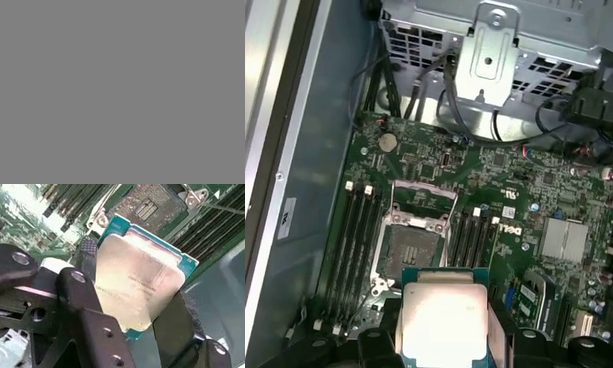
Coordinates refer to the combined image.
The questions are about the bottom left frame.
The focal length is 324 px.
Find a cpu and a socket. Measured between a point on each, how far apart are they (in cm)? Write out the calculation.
Cpu: pixel (137, 282), depth ≈ 14.7 cm
Socket: pixel (156, 195), depth ≈ 29.6 cm
Offset in the image plane ≈ 9.7 cm
Depth offset = 29.6 - 14.7 = 14.9 cm
Straight-line distance = √(offset in the image plane² + depth offset²) = √(9.7² + 14.9²) = 17.8 cm
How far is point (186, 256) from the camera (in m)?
0.14
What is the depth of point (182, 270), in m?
0.14
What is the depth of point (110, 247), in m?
0.14
